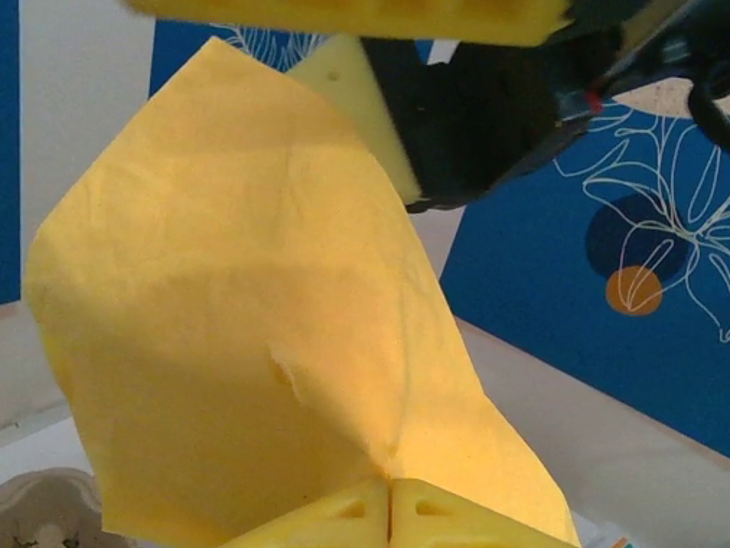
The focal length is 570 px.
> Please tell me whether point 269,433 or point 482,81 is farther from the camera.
point 482,81
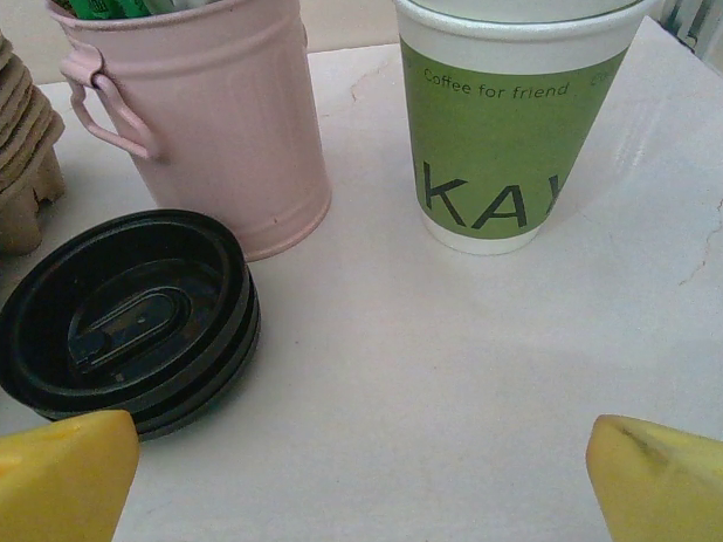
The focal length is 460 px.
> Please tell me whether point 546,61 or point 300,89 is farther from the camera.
point 300,89
